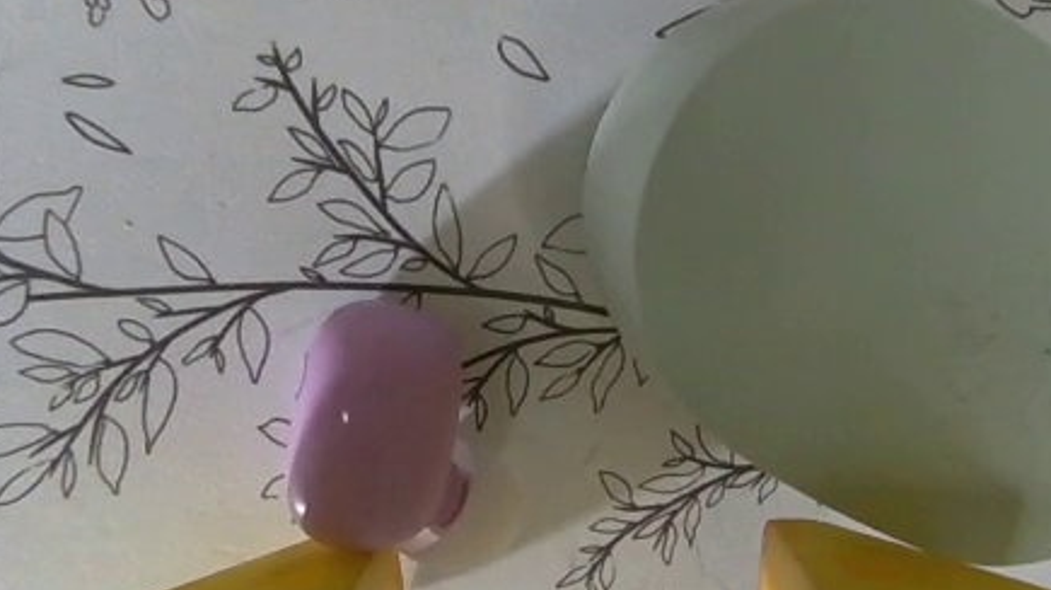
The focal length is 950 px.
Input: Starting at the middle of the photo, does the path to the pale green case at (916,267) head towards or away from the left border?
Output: Away from.
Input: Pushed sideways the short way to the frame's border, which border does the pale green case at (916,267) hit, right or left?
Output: Right.
